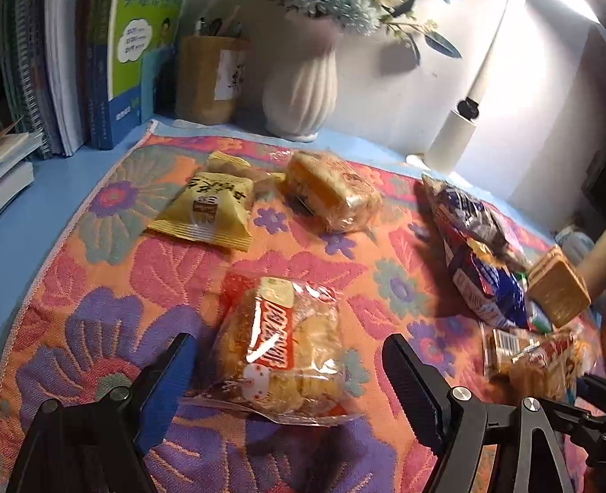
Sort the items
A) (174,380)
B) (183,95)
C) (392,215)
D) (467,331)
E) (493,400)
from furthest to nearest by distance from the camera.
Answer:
(183,95), (392,215), (467,331), (493,400), (174,380)

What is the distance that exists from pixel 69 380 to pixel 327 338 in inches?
4.94

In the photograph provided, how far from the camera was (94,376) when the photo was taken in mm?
86

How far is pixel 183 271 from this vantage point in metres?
0.14

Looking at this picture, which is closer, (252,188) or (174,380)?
(174,380)

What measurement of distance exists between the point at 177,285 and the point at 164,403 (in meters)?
0.08

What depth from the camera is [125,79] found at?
211 millimetres

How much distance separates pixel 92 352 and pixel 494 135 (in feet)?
1.98

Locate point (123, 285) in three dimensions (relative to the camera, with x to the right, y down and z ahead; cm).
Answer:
(-9.7, 2.0, 12.4)

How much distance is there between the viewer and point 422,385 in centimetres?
7.6

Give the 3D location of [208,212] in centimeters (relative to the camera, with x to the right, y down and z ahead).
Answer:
(-5.6, -2.1, 15.5)

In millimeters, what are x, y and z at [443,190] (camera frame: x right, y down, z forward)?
(143, -58, 248)

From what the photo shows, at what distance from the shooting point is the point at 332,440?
102 millimetres

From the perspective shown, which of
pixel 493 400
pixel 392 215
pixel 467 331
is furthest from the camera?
pixel 392 215

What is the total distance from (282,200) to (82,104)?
0.852 feet

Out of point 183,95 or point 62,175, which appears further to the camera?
point 183,95

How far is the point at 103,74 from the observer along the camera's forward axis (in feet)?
0.57

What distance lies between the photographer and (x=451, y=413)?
62 millimetres

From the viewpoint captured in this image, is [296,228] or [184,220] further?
[296,228]

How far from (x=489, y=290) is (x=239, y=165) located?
0.649ft

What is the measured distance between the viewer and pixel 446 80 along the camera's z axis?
336 mm

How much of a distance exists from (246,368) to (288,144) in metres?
0.26

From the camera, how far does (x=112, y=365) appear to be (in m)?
0.09
